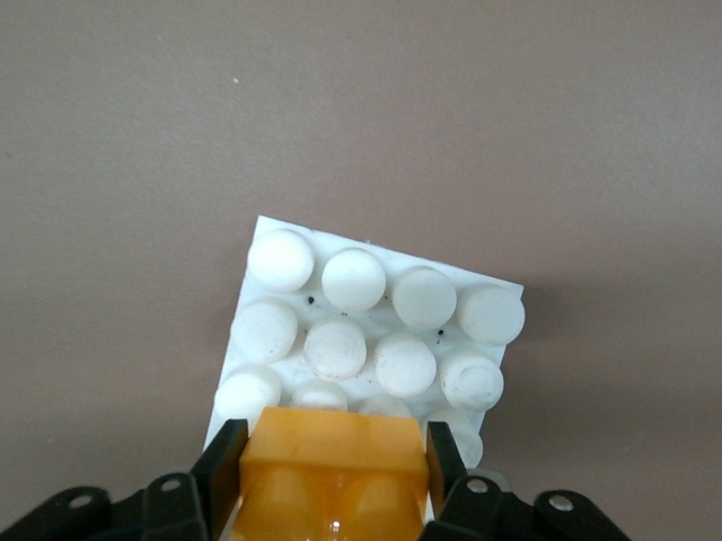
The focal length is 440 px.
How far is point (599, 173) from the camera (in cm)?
20.8
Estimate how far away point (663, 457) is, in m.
0.230
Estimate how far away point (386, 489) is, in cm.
12.8
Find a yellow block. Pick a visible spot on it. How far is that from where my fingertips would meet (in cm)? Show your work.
Where the fingertips would meet: at (337, 440), depth: about 16.4 cm
Yellow block: at (329, 476), depth: about 13.3 cm
Ahead = object depth - fingertip depth = 13.3 - 16.4 = -3.1 cm
Right of the fingertips: about 0.0 cm
Down from the fingertips: about -0.1 cm
Distance = sqrt(ahead^2 + right^2 + down^2) = sqrt((-3.1)^2 + 0.0^2 + (-0.1)^2) = 3.1 cm
